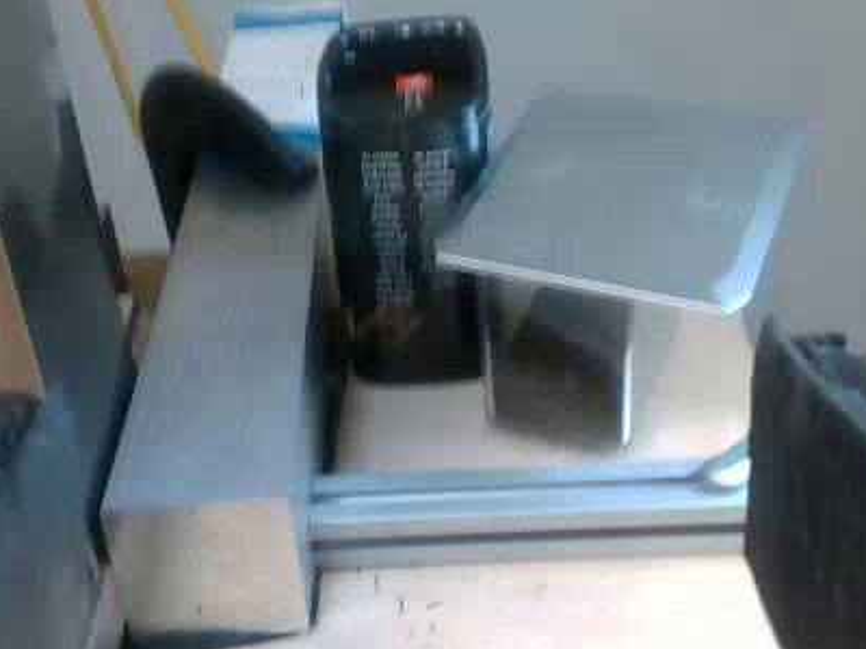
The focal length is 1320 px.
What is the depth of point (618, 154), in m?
0.656
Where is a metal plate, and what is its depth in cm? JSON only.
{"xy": [637, 200], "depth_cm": 62.0}
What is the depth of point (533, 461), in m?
0.646
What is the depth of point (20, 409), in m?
0.103
